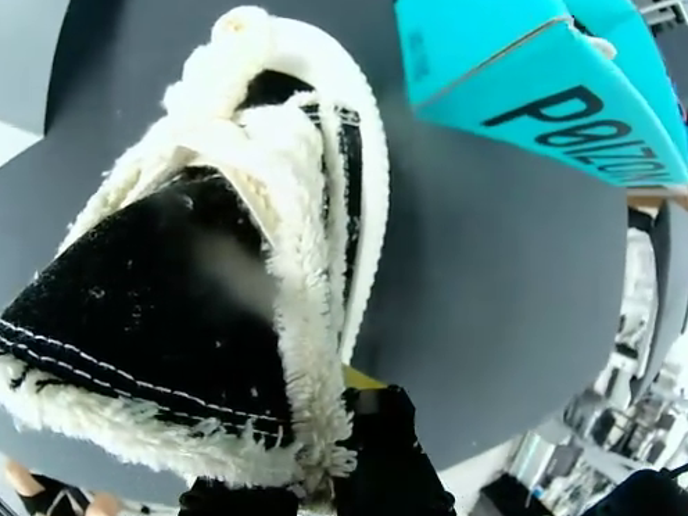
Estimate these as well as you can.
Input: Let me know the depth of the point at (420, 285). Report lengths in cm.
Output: 22.7 centimetres
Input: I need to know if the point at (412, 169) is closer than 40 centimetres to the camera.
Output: yes
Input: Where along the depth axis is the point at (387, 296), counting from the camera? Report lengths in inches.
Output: 8.7 inches
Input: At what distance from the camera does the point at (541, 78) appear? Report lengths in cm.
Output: 11.0 centimetres
